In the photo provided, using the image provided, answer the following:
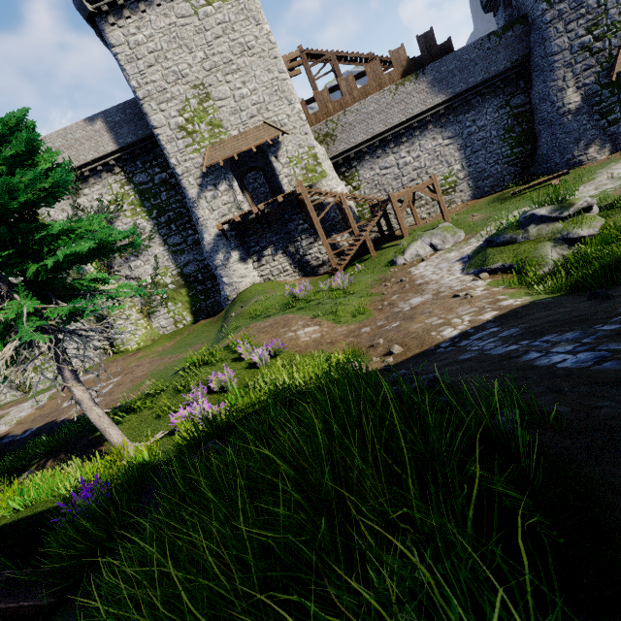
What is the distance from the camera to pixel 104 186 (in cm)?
2330

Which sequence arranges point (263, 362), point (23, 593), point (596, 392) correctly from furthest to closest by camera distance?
point (263, 362) > point (23, 593) > point (596, 392)

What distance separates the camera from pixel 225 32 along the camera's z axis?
1994 cm

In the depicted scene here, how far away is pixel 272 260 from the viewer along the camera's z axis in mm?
23297

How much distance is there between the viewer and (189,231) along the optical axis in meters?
24.8

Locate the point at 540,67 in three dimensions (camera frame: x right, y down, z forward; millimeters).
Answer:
(15064, -15889, 20297)

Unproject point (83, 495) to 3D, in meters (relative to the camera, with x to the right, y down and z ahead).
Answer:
(-3.47, 2.83, 4.75)

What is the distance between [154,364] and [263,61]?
20.9m

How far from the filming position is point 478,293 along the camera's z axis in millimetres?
8812

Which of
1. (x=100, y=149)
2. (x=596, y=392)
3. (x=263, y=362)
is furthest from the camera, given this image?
(x=100, y=149)

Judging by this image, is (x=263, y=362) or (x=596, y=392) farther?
(x=263, y=362)

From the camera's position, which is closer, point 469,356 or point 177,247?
point 469,356

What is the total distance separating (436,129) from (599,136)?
10.1m

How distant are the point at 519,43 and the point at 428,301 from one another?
2353 centimetres

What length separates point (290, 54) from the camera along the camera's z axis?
2352 centimetres

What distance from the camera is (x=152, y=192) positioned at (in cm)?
2383

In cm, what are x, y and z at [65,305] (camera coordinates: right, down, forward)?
(-466, -10, 590)

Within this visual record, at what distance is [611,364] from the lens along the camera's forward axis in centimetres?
258

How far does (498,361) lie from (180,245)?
2528cm

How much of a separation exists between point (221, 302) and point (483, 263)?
18581 millimetres

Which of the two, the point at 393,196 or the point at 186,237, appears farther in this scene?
the point at 186,237

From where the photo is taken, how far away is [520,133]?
23031 millimetres

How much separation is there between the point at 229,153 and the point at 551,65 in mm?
21497
